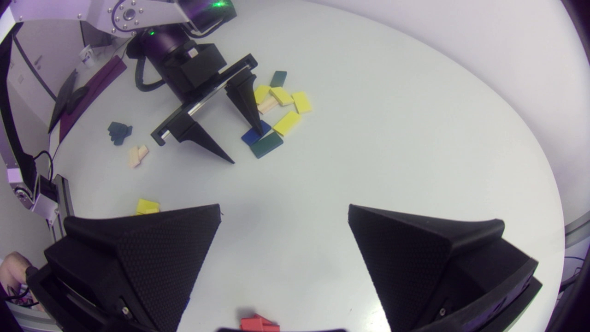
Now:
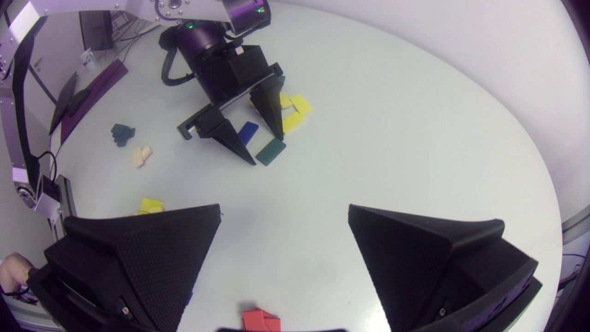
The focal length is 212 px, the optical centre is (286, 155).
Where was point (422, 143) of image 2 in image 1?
[427, 142]
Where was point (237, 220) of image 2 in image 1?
[236, 222]
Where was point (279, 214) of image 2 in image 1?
[279, 216]
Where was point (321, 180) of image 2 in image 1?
[322, 180]
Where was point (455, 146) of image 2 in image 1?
[460, 146]
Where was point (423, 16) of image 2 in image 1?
[427, 11]
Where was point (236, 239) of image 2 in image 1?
[235, 242]
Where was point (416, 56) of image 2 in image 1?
[420, 52]
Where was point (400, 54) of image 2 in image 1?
[404, 50]
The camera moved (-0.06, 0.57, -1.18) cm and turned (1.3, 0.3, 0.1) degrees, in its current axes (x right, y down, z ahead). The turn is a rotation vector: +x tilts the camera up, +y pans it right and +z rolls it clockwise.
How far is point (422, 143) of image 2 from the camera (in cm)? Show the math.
Match in image 1: (427, 142)
Lens distortion: too large to triangulate
Depth ≈ 29.3 cm
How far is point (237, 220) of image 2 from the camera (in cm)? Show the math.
Match in image 1: (236, 222)
Lens distortion: small
Corrected for the turn = (236, 222) rotated by (-1.3, -0.3, -0.1) degrees = (235, 228)
Parallax in y = 228 - 220 = 8 px, too small to triangulate
Depth ≈ 25.3 cm
